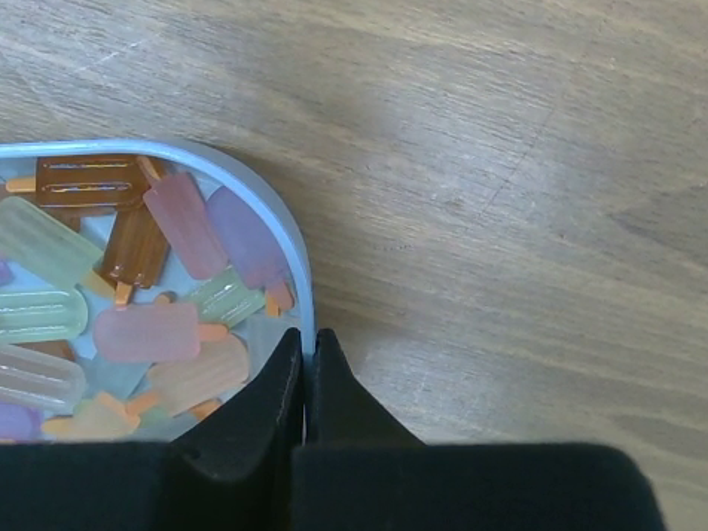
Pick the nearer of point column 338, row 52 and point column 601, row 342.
Point column 338, row 52.

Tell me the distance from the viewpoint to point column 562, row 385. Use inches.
7.0 inches.

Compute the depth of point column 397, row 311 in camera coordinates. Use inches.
6.7 inches.

